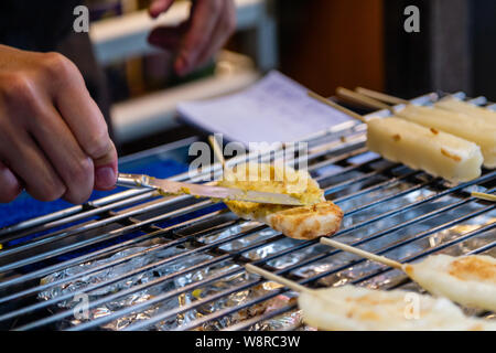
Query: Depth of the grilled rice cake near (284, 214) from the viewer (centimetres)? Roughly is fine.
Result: 79 cm.
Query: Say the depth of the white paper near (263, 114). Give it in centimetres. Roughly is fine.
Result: 115 cm.
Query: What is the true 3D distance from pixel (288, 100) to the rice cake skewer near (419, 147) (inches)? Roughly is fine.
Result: 13 in.
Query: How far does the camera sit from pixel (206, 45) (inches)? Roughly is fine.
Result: 46 in.
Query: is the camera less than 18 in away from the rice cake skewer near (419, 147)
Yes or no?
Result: No.
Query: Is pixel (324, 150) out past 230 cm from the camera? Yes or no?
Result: No.
